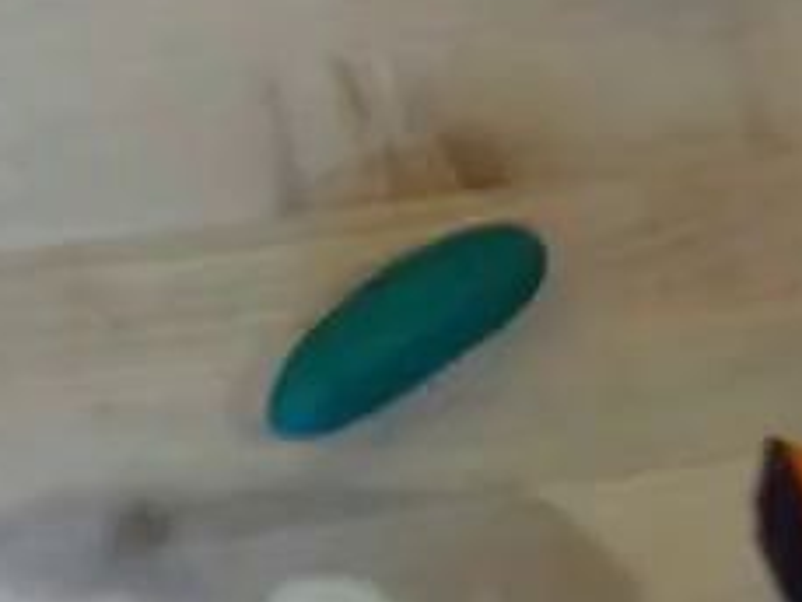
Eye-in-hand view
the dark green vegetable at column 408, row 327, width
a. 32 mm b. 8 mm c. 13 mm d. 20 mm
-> a
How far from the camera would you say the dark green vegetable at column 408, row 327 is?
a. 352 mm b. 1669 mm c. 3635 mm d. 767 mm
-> a
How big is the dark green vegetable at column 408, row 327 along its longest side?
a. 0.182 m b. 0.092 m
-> b
